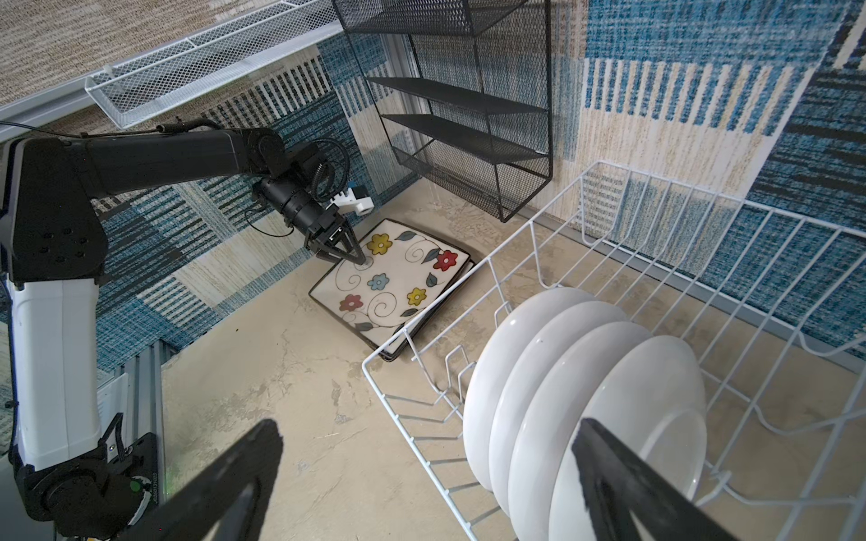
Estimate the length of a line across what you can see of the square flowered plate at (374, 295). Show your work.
Real span ≈ 21.8 cm
Opposite edges: (343, 323), (433, 236)
Apparent span = √((433 − 343)² + (323 − 236)²) = 125 px
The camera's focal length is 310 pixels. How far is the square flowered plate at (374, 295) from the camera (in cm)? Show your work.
Depth = focal length × real span ÷ apparent span = 310 × 21.8 ÷ 125 = 54.1 cm
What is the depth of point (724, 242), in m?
0.388
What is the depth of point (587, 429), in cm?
8.8
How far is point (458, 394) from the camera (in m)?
0.413
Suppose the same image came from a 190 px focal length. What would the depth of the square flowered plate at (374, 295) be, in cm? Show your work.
Depth = focal length × real span ÷ apparent span = 190 × 21.8 ÷ 125 = 33.1 cm
